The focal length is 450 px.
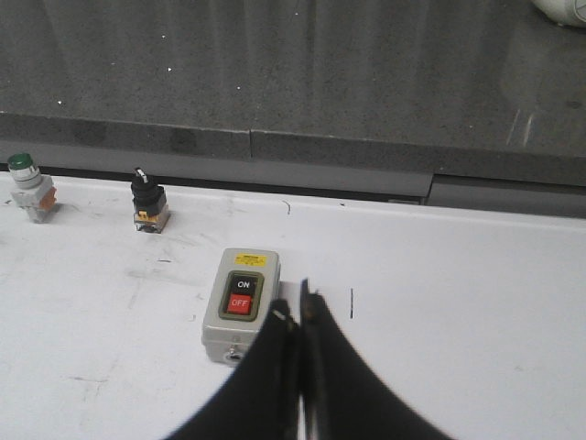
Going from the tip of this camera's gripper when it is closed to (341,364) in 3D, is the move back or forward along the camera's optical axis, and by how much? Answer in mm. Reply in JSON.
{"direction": "back", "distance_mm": 37}

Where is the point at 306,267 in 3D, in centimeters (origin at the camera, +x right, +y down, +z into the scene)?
(1.1, 6.1, 48.1)

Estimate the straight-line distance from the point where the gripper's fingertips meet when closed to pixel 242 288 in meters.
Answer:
0.281

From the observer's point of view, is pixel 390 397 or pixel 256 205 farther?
pixel 256 205

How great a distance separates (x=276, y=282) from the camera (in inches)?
16.36

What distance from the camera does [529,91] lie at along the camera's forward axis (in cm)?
60.0

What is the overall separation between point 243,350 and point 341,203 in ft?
0.807

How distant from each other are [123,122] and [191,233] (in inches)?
5.99

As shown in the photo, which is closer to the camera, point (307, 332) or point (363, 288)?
point (307, 332)

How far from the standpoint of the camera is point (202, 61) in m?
0.657

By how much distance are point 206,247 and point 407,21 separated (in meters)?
0.568

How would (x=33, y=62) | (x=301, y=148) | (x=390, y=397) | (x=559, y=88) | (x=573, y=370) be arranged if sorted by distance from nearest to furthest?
(x=390, y=397)
(x=573, y=370)
(x=301, y=148)
(x=559, y=88)
(x=33, y=62)

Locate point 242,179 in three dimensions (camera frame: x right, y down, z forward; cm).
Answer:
(-7.0, -4.0, 57.6)

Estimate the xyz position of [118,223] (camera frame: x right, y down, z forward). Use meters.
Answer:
(-0.208, 0.015, 0.527)

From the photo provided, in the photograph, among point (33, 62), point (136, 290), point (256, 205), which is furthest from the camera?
point (33, 62)

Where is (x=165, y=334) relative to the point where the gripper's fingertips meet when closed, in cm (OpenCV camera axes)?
(-12.2, 8.2, 29.9)

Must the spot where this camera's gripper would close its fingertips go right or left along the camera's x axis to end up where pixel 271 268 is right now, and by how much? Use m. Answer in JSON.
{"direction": "left", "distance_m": 0.024}

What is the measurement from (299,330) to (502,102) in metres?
0.572

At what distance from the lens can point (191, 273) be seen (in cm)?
47.1

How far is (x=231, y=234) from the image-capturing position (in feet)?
1.698

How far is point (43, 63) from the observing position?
0.647 metres

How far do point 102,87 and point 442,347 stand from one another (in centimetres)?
51.3

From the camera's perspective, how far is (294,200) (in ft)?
1.856

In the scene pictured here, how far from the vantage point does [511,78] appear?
0.629 metres

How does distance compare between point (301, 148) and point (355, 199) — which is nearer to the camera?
point (301, 148)

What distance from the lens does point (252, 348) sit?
86mm

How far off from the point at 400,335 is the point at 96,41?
0.635 m
